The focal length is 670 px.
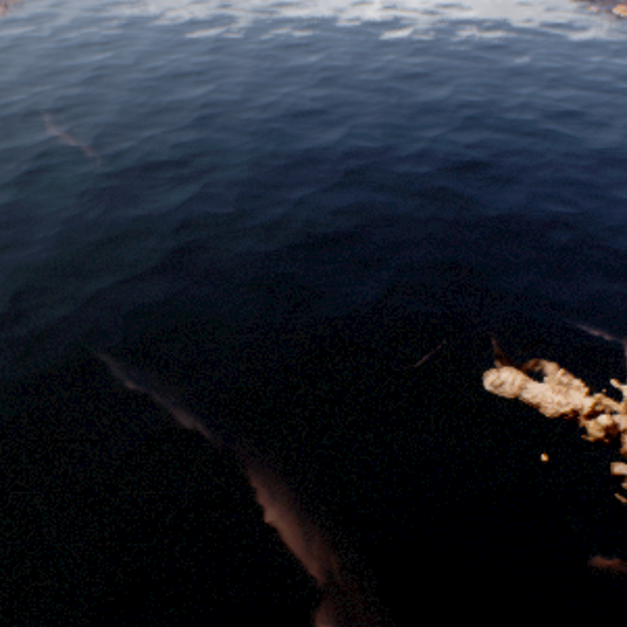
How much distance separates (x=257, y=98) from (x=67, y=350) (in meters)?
47.7

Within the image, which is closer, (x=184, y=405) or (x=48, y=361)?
(x=184, y=405)

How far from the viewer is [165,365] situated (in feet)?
123

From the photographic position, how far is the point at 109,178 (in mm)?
58190

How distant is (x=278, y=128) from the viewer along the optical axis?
6961 centimetres

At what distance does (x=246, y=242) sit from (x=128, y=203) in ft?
38.7

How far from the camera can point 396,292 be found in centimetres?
4488

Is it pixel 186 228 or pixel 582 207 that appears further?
pixel 582 207

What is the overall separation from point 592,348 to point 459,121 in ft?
129

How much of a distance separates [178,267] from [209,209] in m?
9.17

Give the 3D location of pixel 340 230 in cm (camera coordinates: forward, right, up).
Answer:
(5181, 194, 627)

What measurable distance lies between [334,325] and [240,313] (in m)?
6.00

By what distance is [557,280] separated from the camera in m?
47.1

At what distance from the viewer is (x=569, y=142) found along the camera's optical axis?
226ft

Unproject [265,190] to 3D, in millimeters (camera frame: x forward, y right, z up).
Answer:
(57280, -4209, 10303)

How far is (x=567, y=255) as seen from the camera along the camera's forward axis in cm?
4998

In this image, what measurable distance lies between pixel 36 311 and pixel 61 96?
43.5 m

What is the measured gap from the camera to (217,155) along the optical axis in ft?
208

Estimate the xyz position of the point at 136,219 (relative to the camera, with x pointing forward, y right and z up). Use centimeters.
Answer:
(5202, -1393, 723)

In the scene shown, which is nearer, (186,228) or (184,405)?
(184,405)

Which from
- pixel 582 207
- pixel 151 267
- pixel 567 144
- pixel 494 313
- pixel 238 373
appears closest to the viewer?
pixel 238 373

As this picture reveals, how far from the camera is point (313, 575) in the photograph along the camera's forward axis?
87.8ft

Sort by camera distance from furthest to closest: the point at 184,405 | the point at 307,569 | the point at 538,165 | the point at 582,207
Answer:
the point at 538,165
the point at 582,207
the point at 184,405
the point at 307,569
